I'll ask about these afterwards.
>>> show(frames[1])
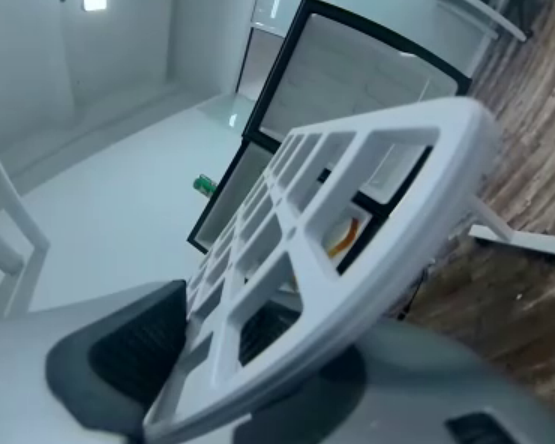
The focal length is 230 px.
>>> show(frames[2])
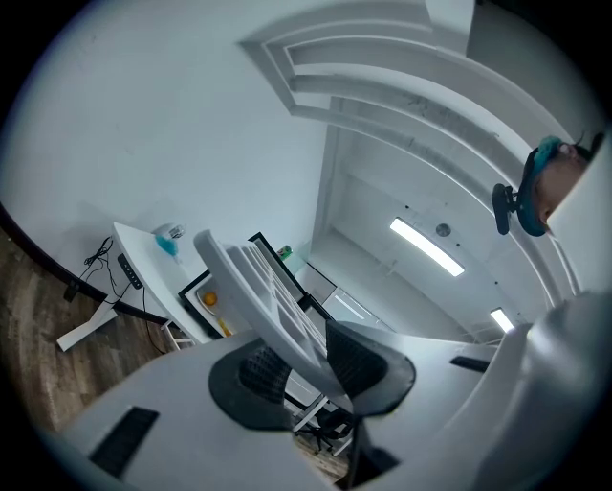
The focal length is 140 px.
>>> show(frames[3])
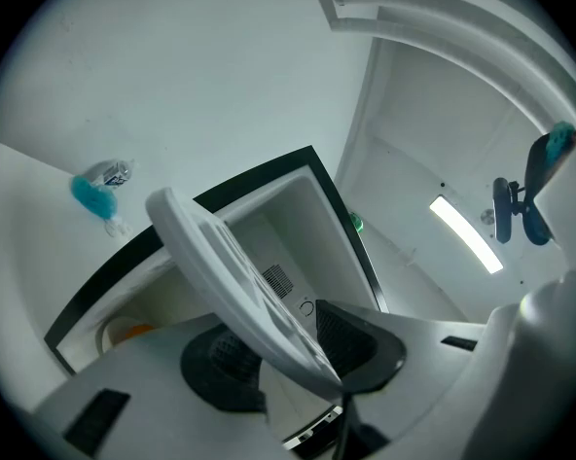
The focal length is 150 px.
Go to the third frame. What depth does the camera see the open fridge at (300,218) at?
23.3 cm.

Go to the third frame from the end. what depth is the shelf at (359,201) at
60.9 cm.

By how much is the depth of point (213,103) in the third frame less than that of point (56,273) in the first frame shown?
46.2 cm.

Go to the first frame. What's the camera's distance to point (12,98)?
88.4 cm.

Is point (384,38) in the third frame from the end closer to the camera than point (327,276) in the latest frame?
No.

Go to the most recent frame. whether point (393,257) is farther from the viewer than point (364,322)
Yes.

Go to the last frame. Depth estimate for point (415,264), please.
216.3 cm.

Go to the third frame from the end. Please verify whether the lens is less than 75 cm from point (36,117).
No.

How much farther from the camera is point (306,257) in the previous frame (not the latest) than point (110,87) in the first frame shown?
127.2 cm.

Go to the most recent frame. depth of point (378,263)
233.8 cm.

